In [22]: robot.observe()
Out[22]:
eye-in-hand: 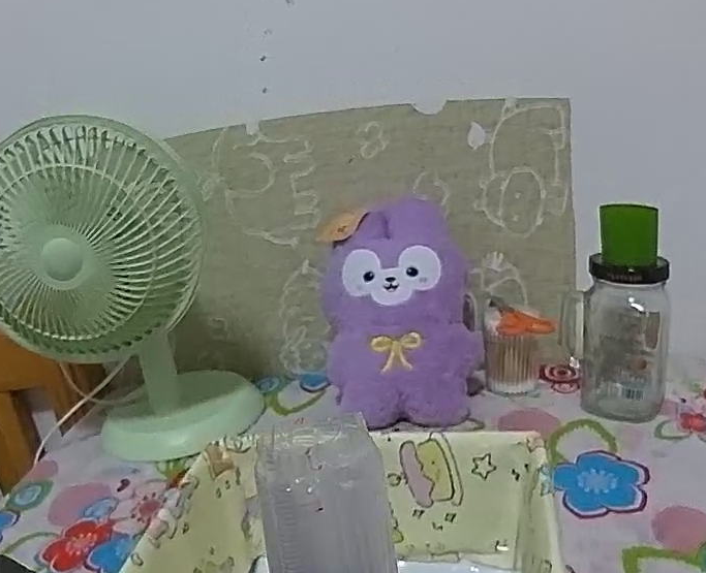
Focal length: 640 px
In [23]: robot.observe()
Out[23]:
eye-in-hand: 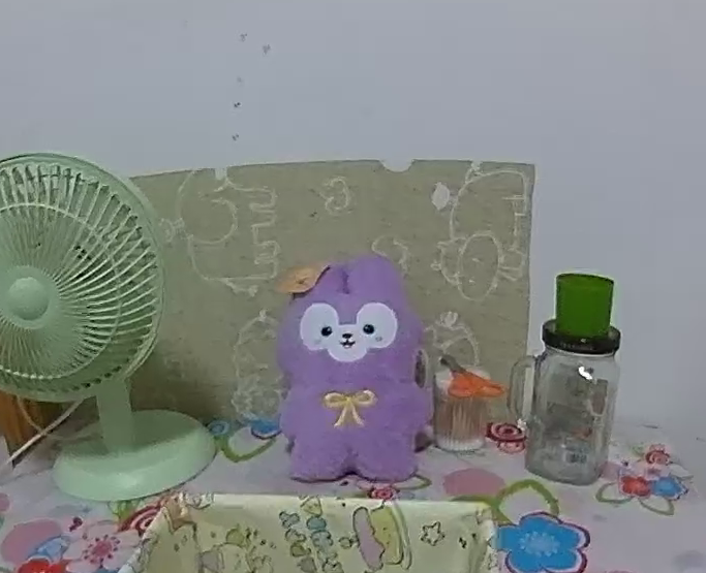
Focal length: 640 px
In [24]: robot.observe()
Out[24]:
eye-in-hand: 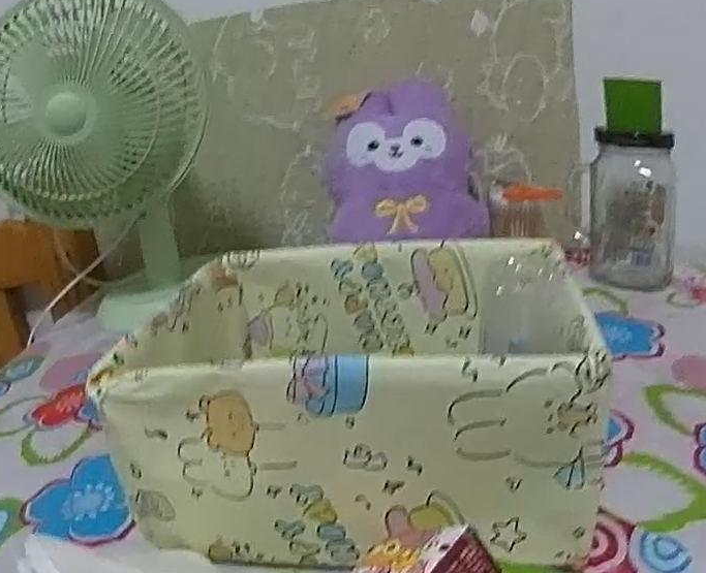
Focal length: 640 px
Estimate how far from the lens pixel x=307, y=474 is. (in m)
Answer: 0.226 m
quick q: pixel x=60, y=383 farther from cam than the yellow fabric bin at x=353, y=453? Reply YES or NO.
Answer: YES
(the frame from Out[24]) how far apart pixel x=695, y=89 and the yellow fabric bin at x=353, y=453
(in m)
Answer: 0.594 m
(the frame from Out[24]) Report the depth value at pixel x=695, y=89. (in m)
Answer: 0.594 m
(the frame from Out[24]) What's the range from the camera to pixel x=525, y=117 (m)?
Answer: 0.638 m
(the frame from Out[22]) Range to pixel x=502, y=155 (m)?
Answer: 0.628 m
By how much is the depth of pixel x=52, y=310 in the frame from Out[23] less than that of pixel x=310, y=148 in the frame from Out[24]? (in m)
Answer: 0.220 m
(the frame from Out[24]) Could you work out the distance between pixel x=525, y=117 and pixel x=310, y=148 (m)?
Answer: 0.228 m
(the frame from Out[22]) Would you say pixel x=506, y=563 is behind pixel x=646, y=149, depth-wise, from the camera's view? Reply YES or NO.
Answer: NO
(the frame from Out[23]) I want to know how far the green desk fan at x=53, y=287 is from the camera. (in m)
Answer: 0.456 m
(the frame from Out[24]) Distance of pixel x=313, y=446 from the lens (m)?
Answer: 0.222 m
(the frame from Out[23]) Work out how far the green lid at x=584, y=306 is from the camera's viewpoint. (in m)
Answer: 0.523 m
